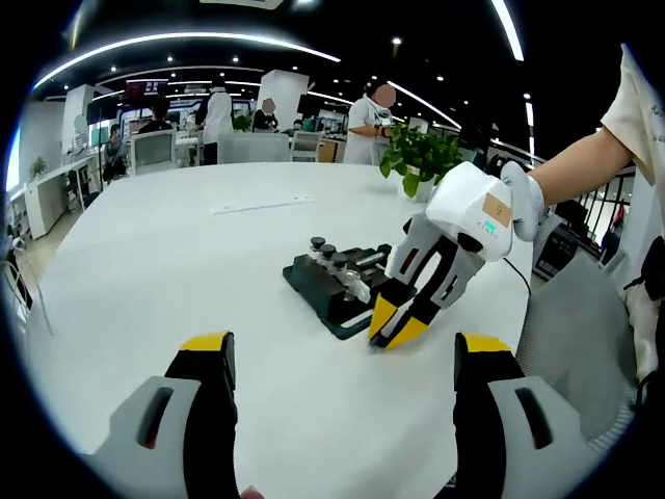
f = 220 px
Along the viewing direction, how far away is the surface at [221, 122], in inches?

65.7 in

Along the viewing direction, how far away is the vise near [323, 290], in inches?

8.9 in

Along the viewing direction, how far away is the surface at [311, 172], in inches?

38.6 in

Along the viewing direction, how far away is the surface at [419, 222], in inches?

7.5 in

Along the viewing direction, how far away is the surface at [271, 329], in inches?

8.4 in

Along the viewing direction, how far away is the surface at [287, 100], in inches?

167.7 in

